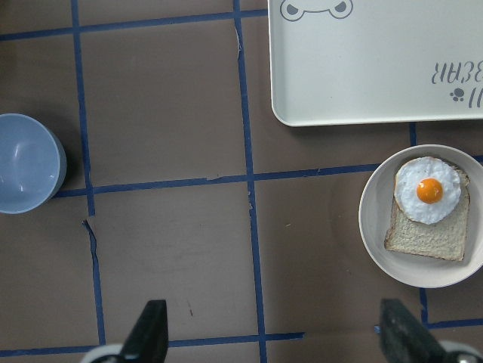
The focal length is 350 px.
The fried egg less wide than 200 mm?
=> yes
From this vantage point, how far off is the bread? Answer in a sentence.
=> From the lens, the bread is about 491 mm away.
